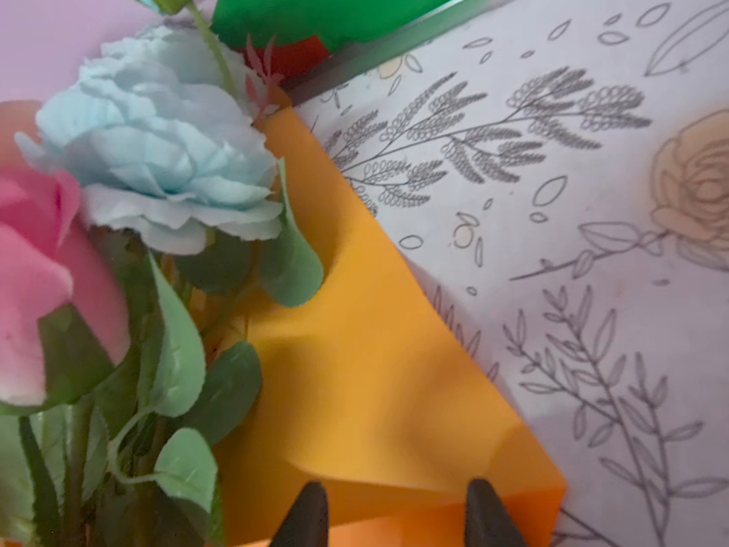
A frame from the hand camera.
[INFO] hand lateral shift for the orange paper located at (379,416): 0.3 cm to the left.
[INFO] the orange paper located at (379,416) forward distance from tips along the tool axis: 2.6 cm.
